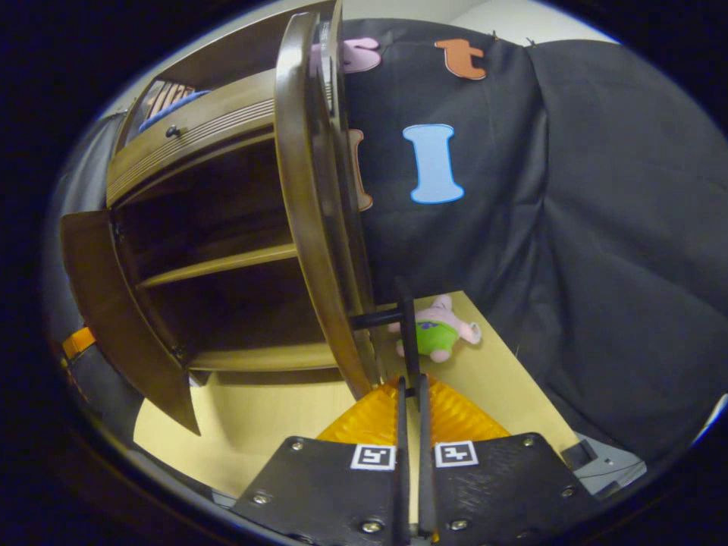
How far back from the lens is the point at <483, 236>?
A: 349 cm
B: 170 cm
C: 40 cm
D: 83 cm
D: 83 cm

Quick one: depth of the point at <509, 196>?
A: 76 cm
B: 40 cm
A: 76 cm

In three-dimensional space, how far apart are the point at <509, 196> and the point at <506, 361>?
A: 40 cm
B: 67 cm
B: 67 cm

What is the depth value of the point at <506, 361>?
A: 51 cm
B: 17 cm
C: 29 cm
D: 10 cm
A: 51 cm

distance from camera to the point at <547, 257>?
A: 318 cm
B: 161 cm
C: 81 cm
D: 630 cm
C: 81 cm

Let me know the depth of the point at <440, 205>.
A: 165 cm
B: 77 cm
B: 77 cm

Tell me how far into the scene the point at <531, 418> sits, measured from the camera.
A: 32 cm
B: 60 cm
A: 32 cm

